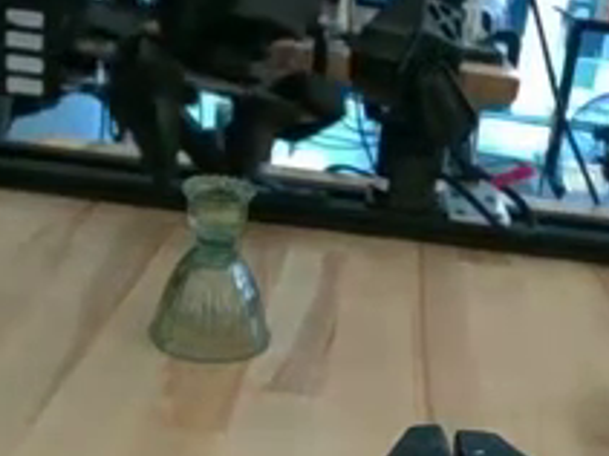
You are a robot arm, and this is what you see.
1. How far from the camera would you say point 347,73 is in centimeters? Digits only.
61.0
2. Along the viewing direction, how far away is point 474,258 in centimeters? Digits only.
74.7
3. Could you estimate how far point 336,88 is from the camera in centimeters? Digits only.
60.4
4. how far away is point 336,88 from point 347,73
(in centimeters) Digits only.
1.4
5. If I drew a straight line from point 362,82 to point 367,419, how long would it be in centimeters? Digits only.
24.2
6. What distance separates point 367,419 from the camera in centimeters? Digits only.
48.1
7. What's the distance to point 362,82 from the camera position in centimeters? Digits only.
62.6
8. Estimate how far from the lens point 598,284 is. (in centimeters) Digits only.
71.7
